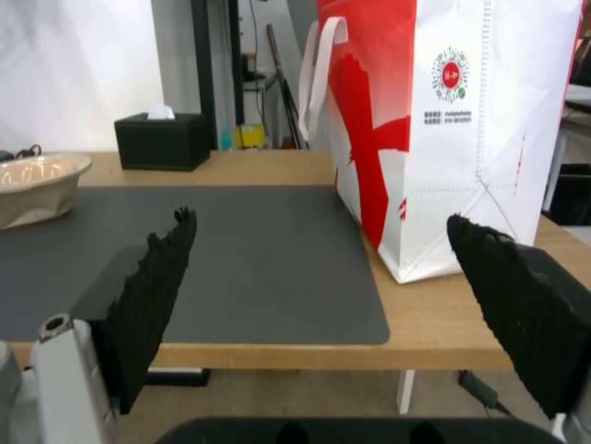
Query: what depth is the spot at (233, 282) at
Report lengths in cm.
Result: 42 cm
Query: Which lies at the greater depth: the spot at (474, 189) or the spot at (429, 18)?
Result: The spot at (474, 189)
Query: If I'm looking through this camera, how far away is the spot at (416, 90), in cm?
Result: 34 cm
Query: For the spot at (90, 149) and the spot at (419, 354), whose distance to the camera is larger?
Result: The spot at (90, 149)
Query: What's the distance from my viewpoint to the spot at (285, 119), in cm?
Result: 307 cm
